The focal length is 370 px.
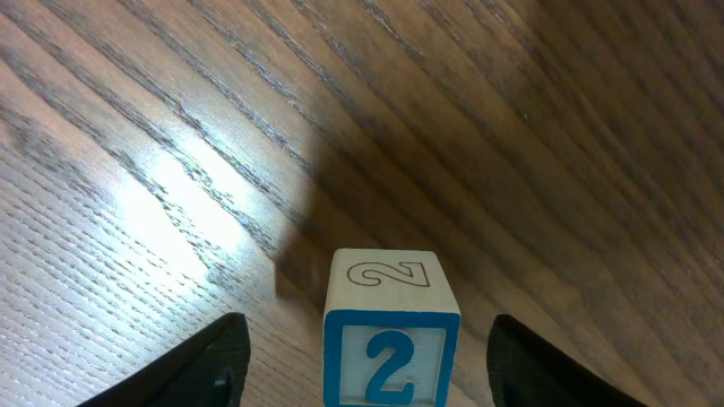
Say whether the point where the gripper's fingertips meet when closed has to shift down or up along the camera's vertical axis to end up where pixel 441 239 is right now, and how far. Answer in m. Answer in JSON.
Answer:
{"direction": "up", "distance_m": 0.024}

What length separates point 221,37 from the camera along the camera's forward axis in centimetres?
8.8

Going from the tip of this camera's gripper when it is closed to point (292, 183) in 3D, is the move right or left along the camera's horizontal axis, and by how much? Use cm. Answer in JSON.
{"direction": "left", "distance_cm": 1.9}

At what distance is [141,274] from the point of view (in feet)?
0.35

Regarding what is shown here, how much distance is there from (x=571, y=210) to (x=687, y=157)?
0.109 ft

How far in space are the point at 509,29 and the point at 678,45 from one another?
0.141 feet

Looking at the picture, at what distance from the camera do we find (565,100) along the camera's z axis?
0.310ft

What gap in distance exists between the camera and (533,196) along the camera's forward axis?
10.3 cm

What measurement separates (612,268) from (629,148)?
0.04 m

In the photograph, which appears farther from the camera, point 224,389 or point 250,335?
point 250,335

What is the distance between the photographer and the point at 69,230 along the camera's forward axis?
10.4 centimetres

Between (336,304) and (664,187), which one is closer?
(336,304)

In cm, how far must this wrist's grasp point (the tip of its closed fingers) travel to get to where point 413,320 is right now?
2.2

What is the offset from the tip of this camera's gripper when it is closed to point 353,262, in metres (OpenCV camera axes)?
(-0.002, -0.018, 0.002)

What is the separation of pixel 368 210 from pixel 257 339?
55 millimetres

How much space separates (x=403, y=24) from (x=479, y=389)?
0.12 m

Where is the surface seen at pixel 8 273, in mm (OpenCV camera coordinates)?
(-105, 20, 108)

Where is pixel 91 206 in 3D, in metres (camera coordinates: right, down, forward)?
(-0.077, 0.001, 0.102)

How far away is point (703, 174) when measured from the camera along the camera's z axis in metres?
0.10

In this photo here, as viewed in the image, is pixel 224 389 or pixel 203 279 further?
pixel 203 279

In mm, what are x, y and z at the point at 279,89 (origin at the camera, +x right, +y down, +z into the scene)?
(-21, -29, 92)

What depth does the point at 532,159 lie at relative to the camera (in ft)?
0.33

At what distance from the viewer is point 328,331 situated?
7.9cm

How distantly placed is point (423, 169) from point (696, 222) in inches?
3.23

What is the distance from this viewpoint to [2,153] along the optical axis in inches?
3.80
